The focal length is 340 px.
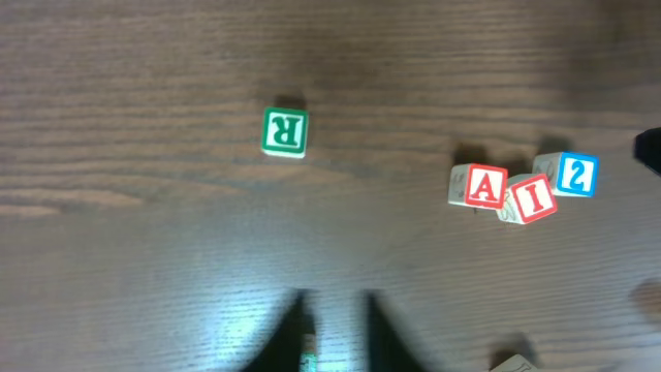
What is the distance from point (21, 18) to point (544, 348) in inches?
18.88

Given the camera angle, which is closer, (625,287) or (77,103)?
(77,103)

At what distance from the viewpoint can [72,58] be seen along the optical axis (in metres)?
0.247

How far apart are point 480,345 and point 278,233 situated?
0.187 metres

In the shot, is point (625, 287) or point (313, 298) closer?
point (313, 298)

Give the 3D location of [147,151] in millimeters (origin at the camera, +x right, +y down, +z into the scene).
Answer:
(-140, -26, 250)

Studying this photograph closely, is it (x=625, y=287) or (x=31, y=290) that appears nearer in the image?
(x=31, y=290)

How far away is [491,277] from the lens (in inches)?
10.68

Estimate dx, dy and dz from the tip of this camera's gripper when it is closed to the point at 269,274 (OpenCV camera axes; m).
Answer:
(-0.048, 0.034, 0.162)

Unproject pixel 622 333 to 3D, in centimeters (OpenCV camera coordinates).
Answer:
(24.4, 12.4, 28.0)

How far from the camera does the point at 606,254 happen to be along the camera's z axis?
280 millimetres

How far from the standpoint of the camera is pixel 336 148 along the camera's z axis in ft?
0.860

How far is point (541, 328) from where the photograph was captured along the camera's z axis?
274 mm

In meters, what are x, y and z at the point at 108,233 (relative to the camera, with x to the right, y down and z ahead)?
(-0.167, 0.035, 0.248)

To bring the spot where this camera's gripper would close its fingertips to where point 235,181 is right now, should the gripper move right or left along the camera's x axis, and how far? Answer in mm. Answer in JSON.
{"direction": "left", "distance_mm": 73}

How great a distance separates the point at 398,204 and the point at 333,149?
6.7cm

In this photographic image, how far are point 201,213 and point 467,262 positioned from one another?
0.212 metres

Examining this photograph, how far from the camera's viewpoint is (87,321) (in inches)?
9.69

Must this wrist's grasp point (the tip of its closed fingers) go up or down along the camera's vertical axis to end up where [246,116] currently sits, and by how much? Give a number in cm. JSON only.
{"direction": "up", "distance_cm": 8.7}

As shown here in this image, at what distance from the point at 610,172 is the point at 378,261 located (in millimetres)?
212

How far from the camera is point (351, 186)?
26.3 centimetres

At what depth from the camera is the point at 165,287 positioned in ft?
0.823

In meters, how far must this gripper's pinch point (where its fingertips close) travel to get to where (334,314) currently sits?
0.179

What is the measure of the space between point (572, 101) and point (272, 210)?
0.264 meters

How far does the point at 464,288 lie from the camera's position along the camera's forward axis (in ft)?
0.884
